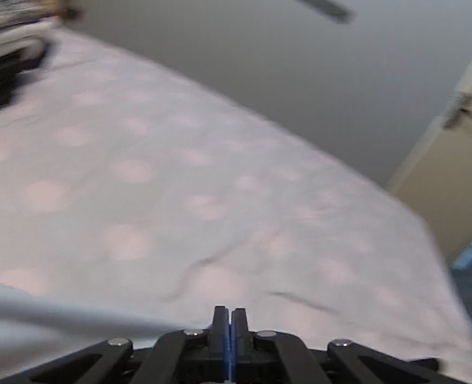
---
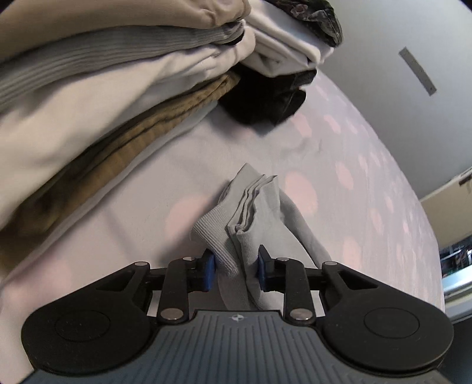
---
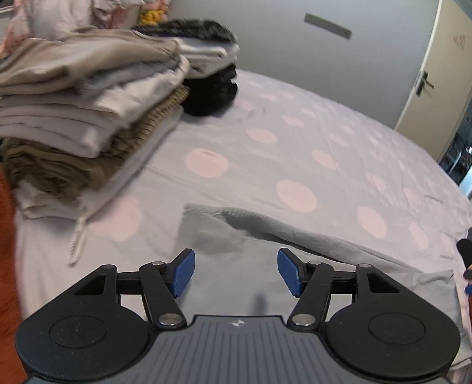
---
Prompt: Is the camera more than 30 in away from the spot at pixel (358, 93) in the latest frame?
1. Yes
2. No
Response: 1

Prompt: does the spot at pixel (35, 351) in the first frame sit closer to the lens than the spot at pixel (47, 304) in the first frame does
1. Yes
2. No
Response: 1

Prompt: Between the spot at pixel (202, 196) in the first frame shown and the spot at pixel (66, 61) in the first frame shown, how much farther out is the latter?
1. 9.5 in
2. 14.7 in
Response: 1

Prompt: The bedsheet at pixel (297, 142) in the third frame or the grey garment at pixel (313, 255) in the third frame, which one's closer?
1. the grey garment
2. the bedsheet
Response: 1

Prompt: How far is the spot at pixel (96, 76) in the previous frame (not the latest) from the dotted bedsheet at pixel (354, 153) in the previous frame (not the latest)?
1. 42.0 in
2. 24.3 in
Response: 2

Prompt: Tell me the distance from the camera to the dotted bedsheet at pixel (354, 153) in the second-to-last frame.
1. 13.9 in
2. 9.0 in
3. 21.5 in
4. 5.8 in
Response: 3

